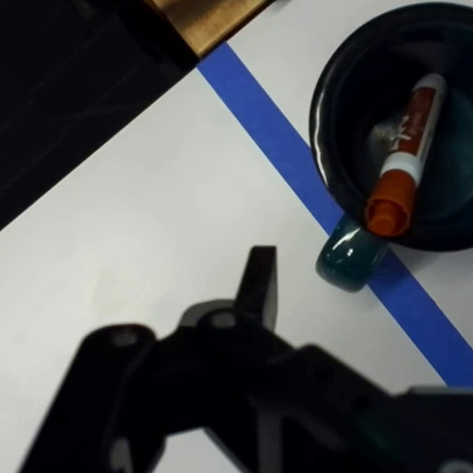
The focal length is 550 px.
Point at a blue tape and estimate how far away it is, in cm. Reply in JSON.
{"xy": [420, 317], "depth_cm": 31.2}
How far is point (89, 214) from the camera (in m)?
0.33
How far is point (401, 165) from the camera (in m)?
0.23
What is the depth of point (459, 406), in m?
0.09
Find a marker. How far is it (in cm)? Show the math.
Position in the image: (390, 207)
Endpoints: (390, 149), (425, 159)
Apparent size = √((425 - 390)² + (159 - 149)²) = 36 px
True size ≈ 1.5 cm
Distance from the camera = focal length · true size / apparent size = 550 · 1.5 / 36 = 22.9 cm
